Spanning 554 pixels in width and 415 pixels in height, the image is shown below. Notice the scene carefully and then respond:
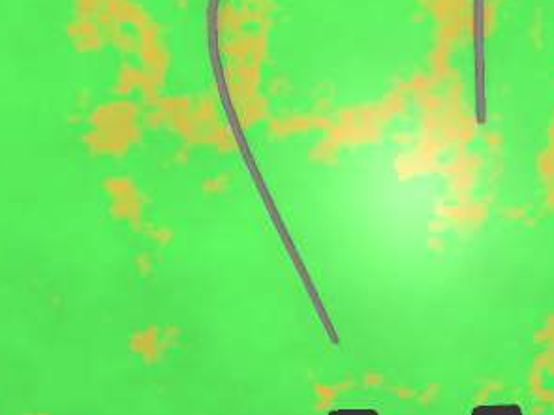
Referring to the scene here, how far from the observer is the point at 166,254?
0.288 meters

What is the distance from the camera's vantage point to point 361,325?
1.006 feet

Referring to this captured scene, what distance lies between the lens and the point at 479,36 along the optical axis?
23.2 cm

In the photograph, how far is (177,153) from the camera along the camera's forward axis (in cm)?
26.4

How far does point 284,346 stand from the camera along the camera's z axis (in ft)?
1.029

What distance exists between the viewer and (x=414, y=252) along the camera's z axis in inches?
11.24

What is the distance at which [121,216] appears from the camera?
0.279 meters

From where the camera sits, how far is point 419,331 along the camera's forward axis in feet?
1.011
